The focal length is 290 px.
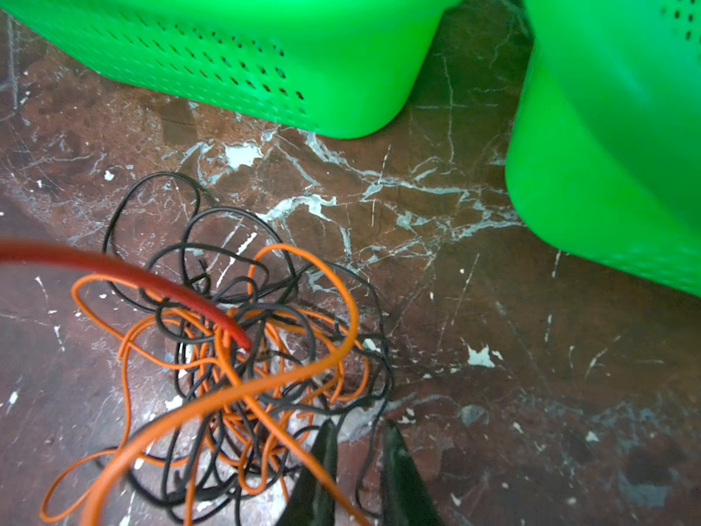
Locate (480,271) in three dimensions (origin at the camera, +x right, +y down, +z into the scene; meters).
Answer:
(0.062, 0.004, 0.141)

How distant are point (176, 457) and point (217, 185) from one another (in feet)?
0.41

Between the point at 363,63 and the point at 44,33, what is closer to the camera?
the point at 363,63

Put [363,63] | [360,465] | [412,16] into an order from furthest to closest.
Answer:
[360,465] > [363,63] > [412,16]

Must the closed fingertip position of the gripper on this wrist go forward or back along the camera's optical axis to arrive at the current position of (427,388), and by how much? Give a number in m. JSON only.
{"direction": "forward", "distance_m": 0.037}

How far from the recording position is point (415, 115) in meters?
0.16

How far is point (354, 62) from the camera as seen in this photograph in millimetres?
98

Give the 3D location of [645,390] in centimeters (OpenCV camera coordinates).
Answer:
(12.5, 5.1, 12.3)

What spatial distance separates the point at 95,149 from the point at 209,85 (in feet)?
0.31

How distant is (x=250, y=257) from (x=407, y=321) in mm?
84

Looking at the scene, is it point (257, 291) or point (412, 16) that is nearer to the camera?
point (412, 16)

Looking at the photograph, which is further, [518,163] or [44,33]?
[44,33]

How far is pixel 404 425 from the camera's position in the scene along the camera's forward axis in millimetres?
128

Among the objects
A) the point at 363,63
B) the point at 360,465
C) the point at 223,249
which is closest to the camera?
the point at 363,63

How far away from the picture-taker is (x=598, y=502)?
0.12 meters

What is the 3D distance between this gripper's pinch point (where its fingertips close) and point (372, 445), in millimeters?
42

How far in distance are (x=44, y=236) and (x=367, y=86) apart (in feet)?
0.62

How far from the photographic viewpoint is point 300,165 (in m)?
0.16

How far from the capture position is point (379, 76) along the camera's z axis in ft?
0.36

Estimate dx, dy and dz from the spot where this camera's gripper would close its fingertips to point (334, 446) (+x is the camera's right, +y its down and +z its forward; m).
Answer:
(-0.005, -0.003, -0.011)

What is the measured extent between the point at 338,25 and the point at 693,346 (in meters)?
0.18

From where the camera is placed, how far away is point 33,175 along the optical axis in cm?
17.6

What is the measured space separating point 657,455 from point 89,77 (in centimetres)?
35.0

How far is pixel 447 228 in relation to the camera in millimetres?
147

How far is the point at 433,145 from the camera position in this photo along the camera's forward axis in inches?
6.21

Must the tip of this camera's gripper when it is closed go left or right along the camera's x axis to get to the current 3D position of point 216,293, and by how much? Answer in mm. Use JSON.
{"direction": "left", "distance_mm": 66}

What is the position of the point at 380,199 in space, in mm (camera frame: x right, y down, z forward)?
(16, -31, 154)
